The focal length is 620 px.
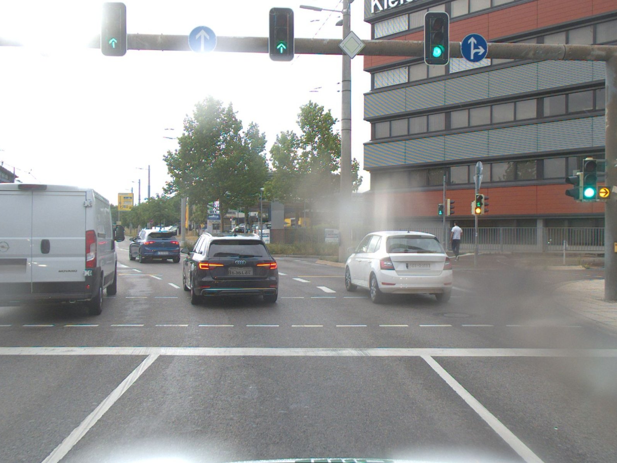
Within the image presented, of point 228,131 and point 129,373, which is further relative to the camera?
point 228,131

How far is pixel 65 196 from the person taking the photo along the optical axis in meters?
10.1

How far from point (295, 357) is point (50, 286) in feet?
15.7

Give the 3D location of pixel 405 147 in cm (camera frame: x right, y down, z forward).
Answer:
(769, -636, 4939)

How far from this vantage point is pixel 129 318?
10869 millimetres

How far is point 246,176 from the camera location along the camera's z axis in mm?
48675

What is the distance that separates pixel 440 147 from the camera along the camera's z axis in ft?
155

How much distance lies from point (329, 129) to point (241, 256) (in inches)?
999

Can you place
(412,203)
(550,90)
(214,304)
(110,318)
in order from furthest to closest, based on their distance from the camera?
(412,203)
(550,90)
(214,304)
(110,318)

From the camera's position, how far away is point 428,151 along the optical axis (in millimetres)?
47881

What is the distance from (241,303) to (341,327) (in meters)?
2.73

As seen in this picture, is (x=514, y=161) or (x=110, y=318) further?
(x=514, y=161)

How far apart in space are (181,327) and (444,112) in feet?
134

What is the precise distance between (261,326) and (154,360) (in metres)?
2.89

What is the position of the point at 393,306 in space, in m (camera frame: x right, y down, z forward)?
(1.70, 1.42, 12.48)

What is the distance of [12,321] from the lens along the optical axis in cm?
1040

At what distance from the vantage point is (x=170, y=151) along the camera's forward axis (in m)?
45.7

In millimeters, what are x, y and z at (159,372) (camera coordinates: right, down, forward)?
(-1631, 1470, 6852)

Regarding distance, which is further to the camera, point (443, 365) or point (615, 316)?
point (615, 316)

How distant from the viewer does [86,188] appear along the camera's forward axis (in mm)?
10147

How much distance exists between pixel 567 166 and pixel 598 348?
35.7 metres

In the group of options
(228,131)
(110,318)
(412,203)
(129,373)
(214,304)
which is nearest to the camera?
(129,373)

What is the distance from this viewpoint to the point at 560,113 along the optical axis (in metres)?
49.7
